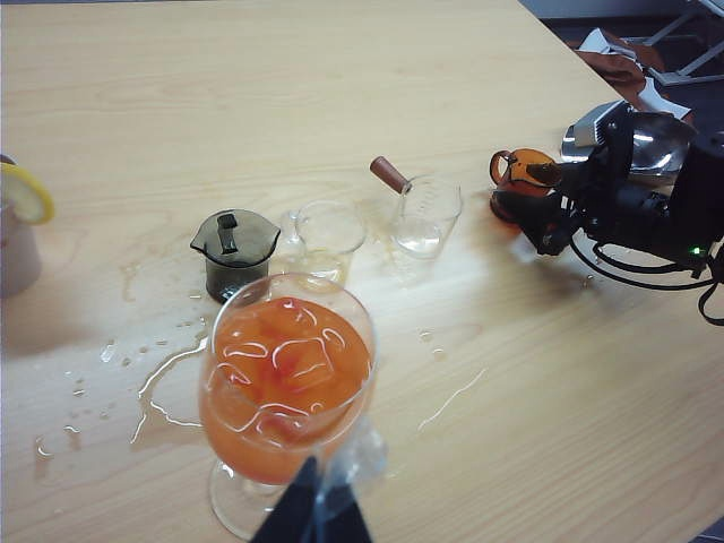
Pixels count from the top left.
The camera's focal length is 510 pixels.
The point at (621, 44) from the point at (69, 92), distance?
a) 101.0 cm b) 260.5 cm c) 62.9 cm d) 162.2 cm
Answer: b)
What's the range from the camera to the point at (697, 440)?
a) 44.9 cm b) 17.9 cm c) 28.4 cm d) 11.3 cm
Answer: a)
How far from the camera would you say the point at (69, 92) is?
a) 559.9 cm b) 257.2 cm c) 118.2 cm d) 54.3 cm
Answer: d)
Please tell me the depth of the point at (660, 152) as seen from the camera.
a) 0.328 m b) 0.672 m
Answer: b)
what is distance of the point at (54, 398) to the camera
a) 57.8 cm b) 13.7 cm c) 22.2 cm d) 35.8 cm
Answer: d)
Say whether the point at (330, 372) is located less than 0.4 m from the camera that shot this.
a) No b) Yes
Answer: b)
